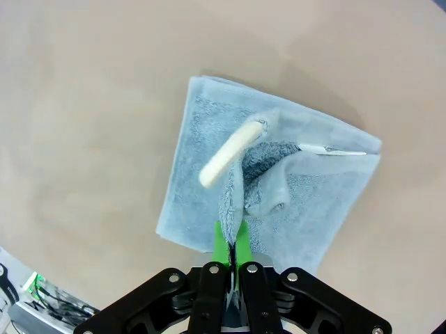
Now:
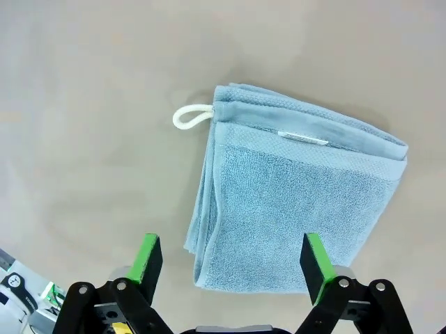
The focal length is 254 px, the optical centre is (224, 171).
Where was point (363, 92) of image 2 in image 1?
[331, 88]
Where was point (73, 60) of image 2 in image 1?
[68, 52]
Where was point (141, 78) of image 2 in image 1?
[126, 70]
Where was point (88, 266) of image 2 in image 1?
[67, 253]
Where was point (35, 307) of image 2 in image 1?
[16, 299]
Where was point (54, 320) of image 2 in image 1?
[36, 316]
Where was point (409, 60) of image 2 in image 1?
[379, 59]
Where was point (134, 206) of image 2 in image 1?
[112, 191]
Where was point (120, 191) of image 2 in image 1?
[101, 177]
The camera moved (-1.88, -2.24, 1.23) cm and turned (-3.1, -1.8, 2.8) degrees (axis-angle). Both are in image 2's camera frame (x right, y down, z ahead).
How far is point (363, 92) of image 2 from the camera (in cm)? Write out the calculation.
Match in image 1: (331, 88)
Lens distortion: too large to triangulate
Depth ≈ 18.2 cm
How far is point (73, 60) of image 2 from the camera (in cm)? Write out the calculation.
Match in image 1: (68, 52)
Lens distortion: too large to triangulate
Depth ≈ 19.5 cm
